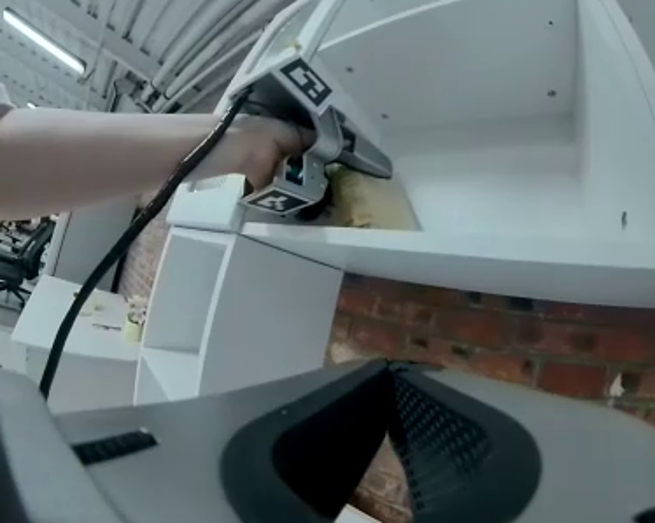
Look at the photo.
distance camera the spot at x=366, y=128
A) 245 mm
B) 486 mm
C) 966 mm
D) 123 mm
B
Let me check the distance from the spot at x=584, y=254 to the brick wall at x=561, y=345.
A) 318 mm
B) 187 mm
A
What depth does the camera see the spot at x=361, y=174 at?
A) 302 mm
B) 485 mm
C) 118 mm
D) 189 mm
A
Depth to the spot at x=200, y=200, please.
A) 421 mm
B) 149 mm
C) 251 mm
A
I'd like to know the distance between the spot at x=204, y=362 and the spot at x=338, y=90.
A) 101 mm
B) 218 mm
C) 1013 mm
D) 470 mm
D
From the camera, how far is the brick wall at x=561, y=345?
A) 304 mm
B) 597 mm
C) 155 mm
A
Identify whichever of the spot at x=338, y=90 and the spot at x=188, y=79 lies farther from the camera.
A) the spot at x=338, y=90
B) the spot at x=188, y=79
B
